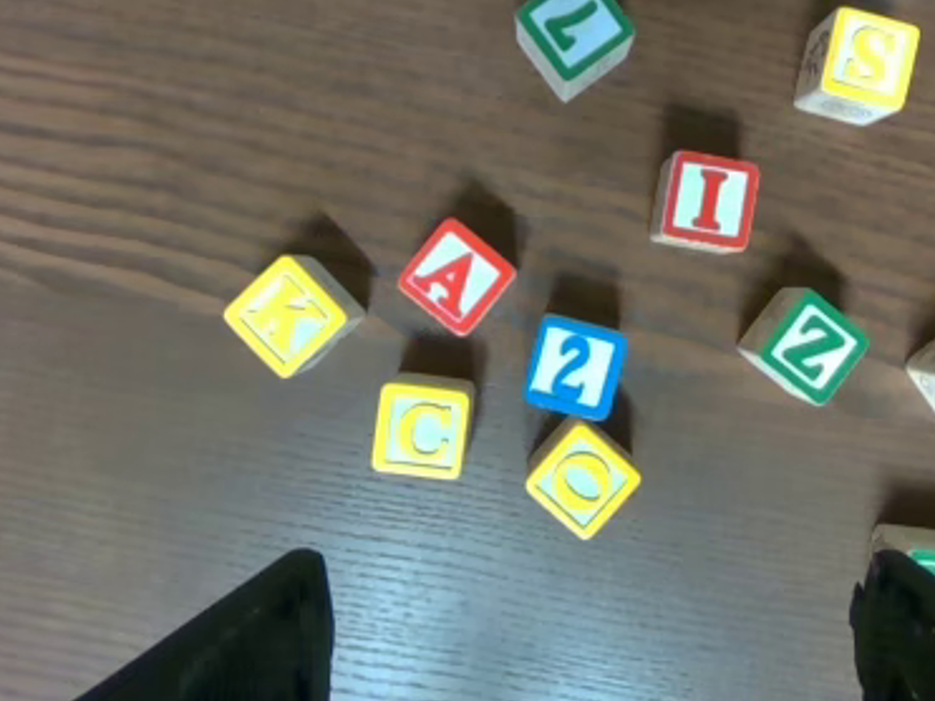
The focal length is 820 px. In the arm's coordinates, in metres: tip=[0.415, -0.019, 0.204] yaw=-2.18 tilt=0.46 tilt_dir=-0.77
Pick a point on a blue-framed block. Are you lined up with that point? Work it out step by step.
Blue-framed block: pixel (558, 399)
Spot straight below the gripper: (540, 407)
Offset right in the image ≈ 0.005 m
Offset up in the image ≈ 0.003 m
Image right, in the arm's axes = (cos(yaw), sin(yaw)) = (cos(-2.18), sin(-2.18)) = (-0.572, -0.820)
Image up, in the arm's axes = (-sin(yaw), cos(yaw)) = (0.820, -0.572)
Move = offset right × image right + offset up × image up = 0.005 × (-0.572, -0.820) + 0.003 × (0.820, -0.572) = (0.000, -0.006) m
New position = tip + move = (0.415, -0.019) + (0.000, -0.006) = (0.415, -0.025) m
Distance to move = √(0.000² + (-0.006)²) = 0.006 m
Lined up (within 0.02 m)? 0.006 < 0.02, so yes
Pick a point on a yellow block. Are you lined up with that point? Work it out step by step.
Yellow block: pixel (585, 480)
Spot straight below the gripper: (540, 407)
Offset right in the image ≈ 0.015 m
Offset up in the image ≈ -0.025 m
Image right, in the arm's axes = (cos(yaw), sin(yaw)) = (cos(-2.18), sin(-2.18)) = (-0.572, -0.820)
Image up, in the arm's axes = (-sin(yaw), cos(yaw)) = (0.820, -0.572)
Move = offset right × image right + offset up × image up = 0.015 × (-0.572, -0.820) + (-0.025) × (0.820, -0.572) = (-0.029, 0.002) m
New position = tip + move = (0.415, -0.019) + (-0.029, 0.002) = (0.386, -0.017) m
Distance to move = √((-0.029)² + 0.002²) = 0.029 m
Lined up (within 0.02 m)? 0.029 ≥ 0.02, so no
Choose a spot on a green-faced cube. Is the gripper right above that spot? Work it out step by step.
Green-faced cube: pixel (573, 28)
Spot straight below the gripper: (540, 407)
Offset right in the image ≈ 0.009 m
Offset up in the image ≈ 0.126 m
Image right, in the arm's axes = (cos(yaw), sin(yaw)) = (cos(-2.18), sin(-2.18)) = (-0.572, -0.820)
Image up, in the arm's axes = (-sin(yaw), cos(yaw)) = (0.820, -0.572)
Move = offset right × image right + offset up × image up = 0.009 × (-0.572, -0.820) + 0.126 × (0.820, -0.572) = (0.098, -0.079) m
New position = tip + move = (0.415, -0.019) + (0.098, -0.079) = (0.513, -0.098) m
Distance to move = √(0.098² + (-0.079)²) = 0.126 m
Lined up (within 0.02 m)? 0.126 ≥ 0.02, so no
